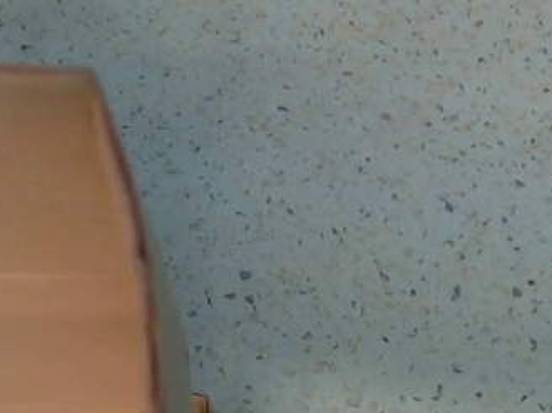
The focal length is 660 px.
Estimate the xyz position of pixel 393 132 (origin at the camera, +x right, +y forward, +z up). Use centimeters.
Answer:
(4.4, 25.9, 2.8)

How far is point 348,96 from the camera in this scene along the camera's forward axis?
0.265 m

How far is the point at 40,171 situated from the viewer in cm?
8.0

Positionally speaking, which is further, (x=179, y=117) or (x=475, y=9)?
(x=475, y=9)

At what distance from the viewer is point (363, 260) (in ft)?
0.776

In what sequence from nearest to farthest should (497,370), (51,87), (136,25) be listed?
(51,87) → (497,370) → (136,25)

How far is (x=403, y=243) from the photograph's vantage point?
24.1cm

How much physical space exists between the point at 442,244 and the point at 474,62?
8.1 cm

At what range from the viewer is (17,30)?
0.266 metres

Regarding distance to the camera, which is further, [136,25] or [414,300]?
[136,25]

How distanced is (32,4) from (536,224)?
0.220 metres

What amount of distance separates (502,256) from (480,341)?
0.032 m

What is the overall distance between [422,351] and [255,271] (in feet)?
0.200

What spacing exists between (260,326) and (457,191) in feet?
0.292

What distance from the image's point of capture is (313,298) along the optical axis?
9.03 inches

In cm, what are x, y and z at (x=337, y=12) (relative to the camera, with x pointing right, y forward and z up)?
(2.5, 28.1, 8.1)

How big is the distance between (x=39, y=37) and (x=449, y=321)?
7.68 inches

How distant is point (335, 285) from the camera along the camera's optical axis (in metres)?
0.232

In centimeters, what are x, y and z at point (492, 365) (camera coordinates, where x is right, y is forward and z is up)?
(7.0, 22.5, -5.2)

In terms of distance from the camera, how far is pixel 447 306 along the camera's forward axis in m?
0.232

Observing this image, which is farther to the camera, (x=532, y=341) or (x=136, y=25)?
(x=136, y=25)

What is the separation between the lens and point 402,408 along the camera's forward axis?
0.217 m

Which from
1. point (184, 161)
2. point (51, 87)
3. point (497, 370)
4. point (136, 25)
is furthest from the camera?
point (136, 25)
